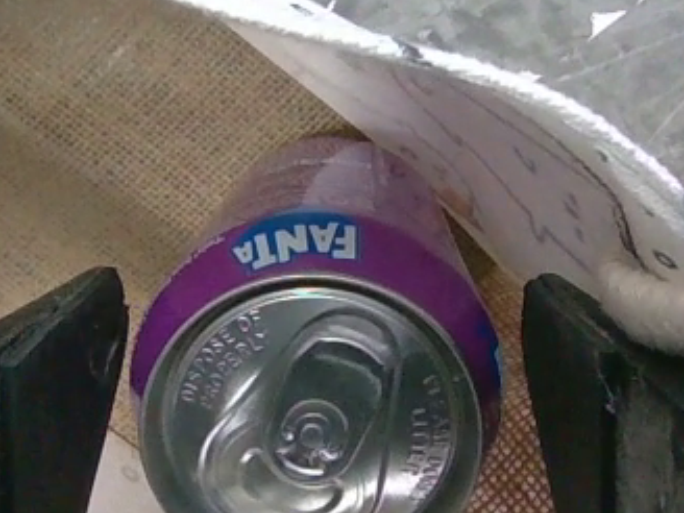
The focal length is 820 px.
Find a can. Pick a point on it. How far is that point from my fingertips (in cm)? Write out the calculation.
Where the fingertips would meet: pixel (338, 278), depth ~ 14.9 cm
Can: pixel (320, 368), depth ~ 12.5 cm
Forward = object depth - fingertip depth = 12.5 - 14.9 = -2.4 cm
Right of the fingertips ~ -0.2 cm
Down from the fingertips ~ 1.1 cm
Total distance = sqrt(forward**2 + right**2 + down**2) = sqrt((-2.4)**2 + (-0.2)**2 + 1.1**2) = 2.6 cm
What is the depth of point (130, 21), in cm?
22.3
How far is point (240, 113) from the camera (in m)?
0.229
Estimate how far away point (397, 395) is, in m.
0.126
